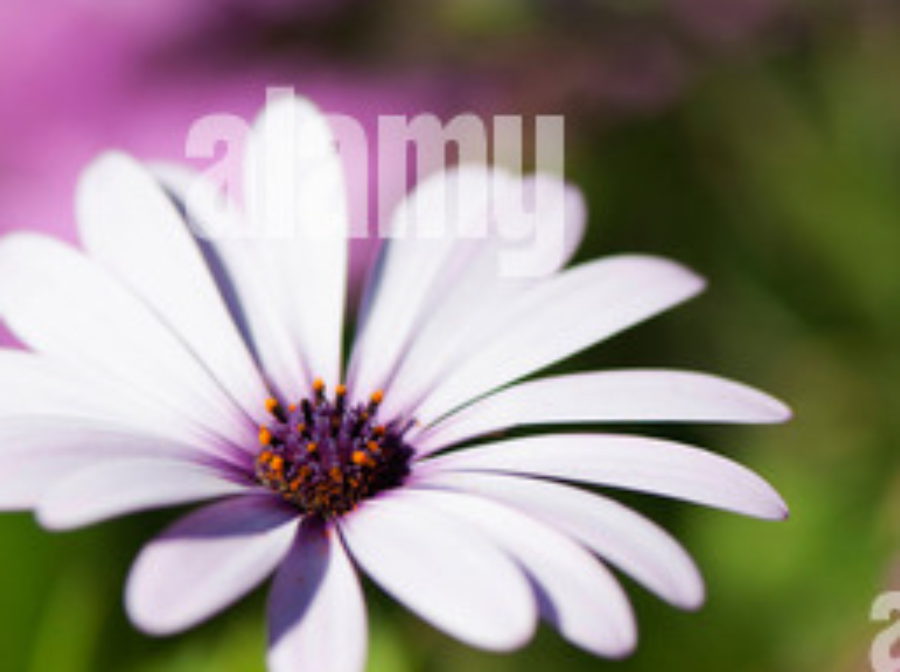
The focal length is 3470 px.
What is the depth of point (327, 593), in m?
0.226
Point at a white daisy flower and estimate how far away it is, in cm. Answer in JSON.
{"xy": [334, 421], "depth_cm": 24.8}
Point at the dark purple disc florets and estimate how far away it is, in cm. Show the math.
Pixel: (330, 453)
Edges: (260, 449), (411, 456)
Size in the image = √((411 - 260)² + (456 - 449)²) = 151 px
Actual size ≈ 1.1 cm
Distance = focal length · actual size / size in the image = 3470 · 1.1 / 151 = 25.3 cm
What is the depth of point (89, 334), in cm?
24.5
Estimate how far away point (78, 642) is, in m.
0.339
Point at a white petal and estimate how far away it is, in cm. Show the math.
Pixel: (611, 404)
Edges: (425, 432), (782, 404)
Size in the image = √((782 - 425)² + (432 - 404)²) = 358 px
Actual size ≈ 2.5 cm
Distance = focal length · actual size / size in the image = 3470 · 2.5 / 358 = 24.2 cm
